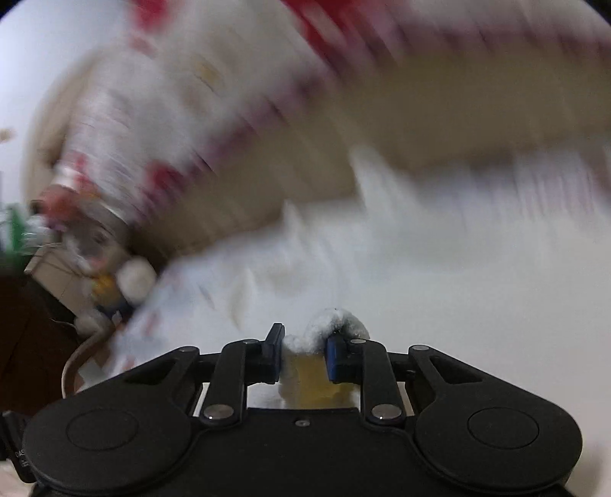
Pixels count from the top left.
1. Quick one: depth of pixel x=308, y=201? Use a full sentence.
The camera depth at pixel x=308, y=201 is 50.6 centimeters.
2. Need to know the nearer one: pixel x=98, y=96 or pixel x=70, y=173. Use a full sentence.
In the comparison between pixel x=98, y=96 and pixel x=70, y=173, the closer to the camera is pixel x=98, y=96.
3. Hey, which is nearer the camera, pixel x=71, y=263 or pixel x=288, y=45? Use a full sentence.
Of pixel x=71, y=263 and pixel x=288, y=45, the lower depth value goes to pixel x=288, y=45.
4. Tell me the distance between the camera and pixel x=361, y=161. Use a full sentence.
Pixel x=361, y=161 has a depth from the camera of 30.4 centimeters.
